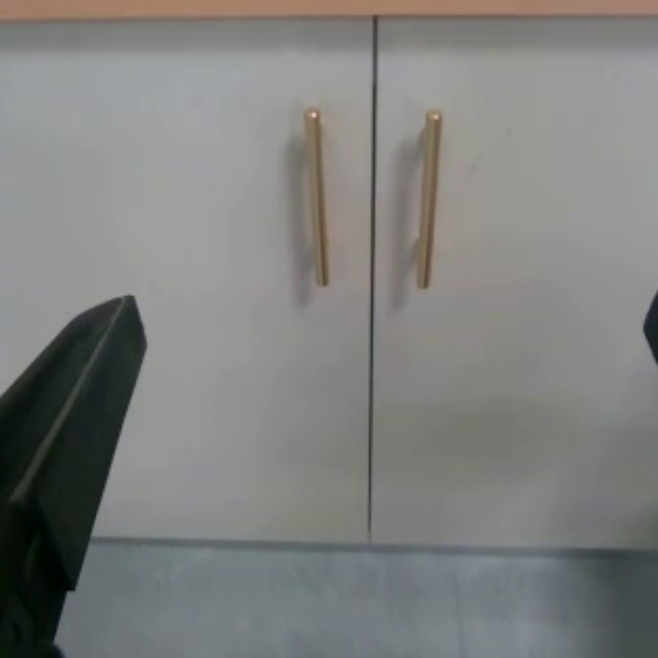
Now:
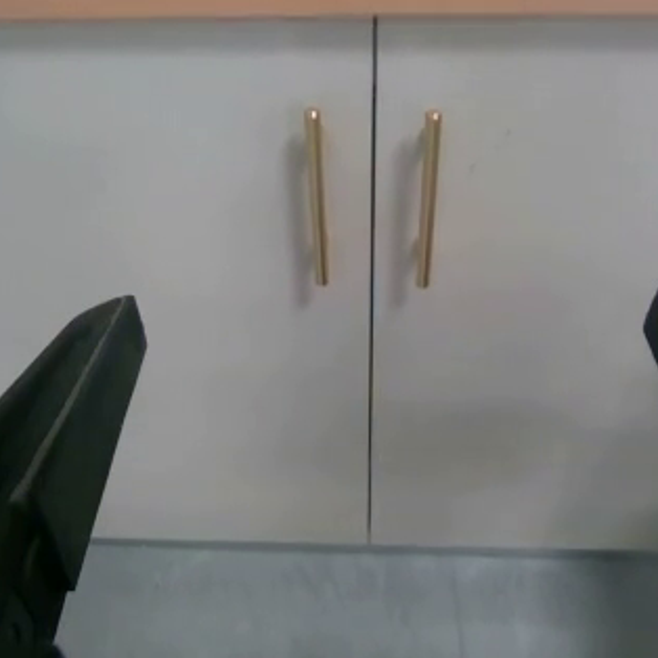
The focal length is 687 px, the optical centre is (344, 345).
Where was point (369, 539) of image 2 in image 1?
[370, 538]
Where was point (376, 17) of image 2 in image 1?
[376, 18]
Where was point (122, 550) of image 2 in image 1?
[122, 549]
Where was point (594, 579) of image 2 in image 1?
[595, 578]
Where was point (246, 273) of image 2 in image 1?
[246, 273]
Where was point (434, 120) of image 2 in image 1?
[435, 120]
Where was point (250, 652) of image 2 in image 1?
[251, 651]
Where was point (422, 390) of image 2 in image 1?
[422, 390]
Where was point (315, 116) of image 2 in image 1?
[315, 116]
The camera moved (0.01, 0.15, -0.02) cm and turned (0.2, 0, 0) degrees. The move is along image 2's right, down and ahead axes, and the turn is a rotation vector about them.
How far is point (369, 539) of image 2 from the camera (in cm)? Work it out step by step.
In image 1: (370, 538)
Lens distortion: small
Corrected for the turn = (370, 538) rotated by (-0.2, 0, 0) degrees = (370, 541)
Parallax in y = 541 - 539 = 2 px, too small to triangulate
Depth by eye ≈ 85.6 cm
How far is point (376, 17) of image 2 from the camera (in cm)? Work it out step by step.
In image 1: (376, 18)
Lens distortion: small
Corrected for the turn = (376, 18) rotated by (-0.2, 0, 0) degrees = (376, 21)
Parallax in y = 21 - 17 = 4 px, too small to triangulate
Depth by eye ≈ 41.2 cm
